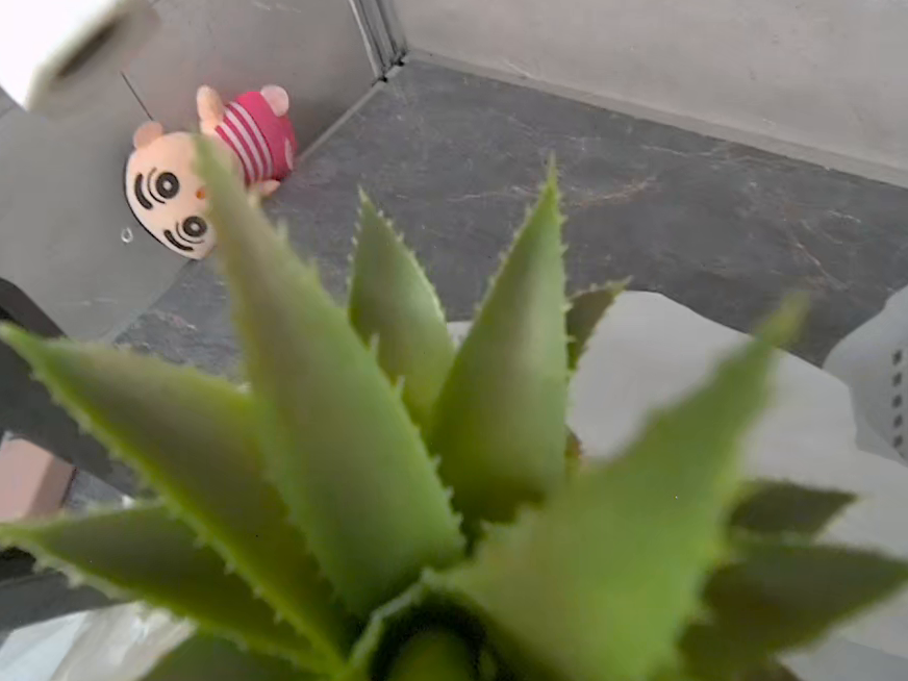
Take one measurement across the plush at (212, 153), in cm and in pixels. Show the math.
True size ≈ 18.7 cm
Edge pixels: (141, 222), (282, 87)
Size in pixels = sqrt((282 - 141)^2 + (222 - 87)^2) = 195 px
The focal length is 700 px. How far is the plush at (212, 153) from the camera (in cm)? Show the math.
Distance from the camera = focal length * true size / size in pixels = 700 * 18.7 / 195 = 67.1 cm
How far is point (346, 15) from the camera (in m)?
0.79
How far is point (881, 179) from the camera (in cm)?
49.2
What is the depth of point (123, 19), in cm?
13.1
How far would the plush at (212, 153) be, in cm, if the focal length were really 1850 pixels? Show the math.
Distance from the camera = focal length * true size / size in pixels = 1850 * 18.7 / 195 = 177.4 cm
